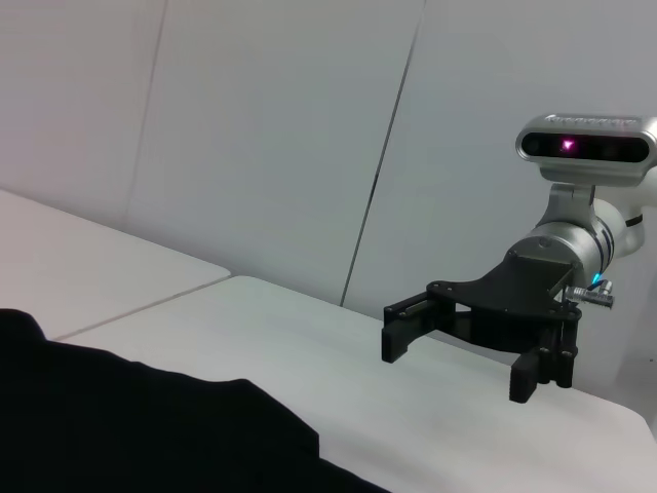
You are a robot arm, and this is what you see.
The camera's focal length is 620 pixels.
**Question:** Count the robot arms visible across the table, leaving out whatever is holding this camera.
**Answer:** There is one robot arm visible.

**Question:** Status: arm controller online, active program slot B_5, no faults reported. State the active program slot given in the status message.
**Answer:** B_5

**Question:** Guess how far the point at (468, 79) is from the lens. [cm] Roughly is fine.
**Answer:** About 83 centimeters.

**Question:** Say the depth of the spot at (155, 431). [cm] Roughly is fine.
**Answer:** I'd estimate 45 centimeters.

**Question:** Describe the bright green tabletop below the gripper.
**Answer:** The tabletop below the gripper is white, not green.

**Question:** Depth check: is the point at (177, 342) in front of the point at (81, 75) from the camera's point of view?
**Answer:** Yes.

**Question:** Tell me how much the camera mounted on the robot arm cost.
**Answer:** I can't tell what the camera cost from a photo.

